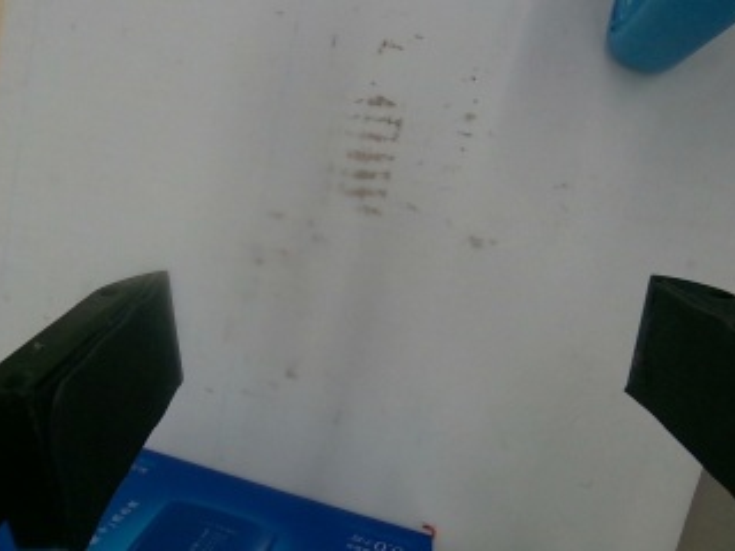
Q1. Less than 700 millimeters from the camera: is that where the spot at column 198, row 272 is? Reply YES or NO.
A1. YES

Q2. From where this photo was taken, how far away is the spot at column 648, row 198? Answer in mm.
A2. 292 millimeters

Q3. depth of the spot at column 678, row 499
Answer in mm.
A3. 304 millimeters

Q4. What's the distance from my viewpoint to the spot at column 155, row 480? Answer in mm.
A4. 306 millimeters

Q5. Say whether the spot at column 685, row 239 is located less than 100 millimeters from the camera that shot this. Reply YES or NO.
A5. NO

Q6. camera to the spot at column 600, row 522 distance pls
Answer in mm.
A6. 309 millimeters

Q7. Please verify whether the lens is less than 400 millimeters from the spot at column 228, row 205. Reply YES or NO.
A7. YES

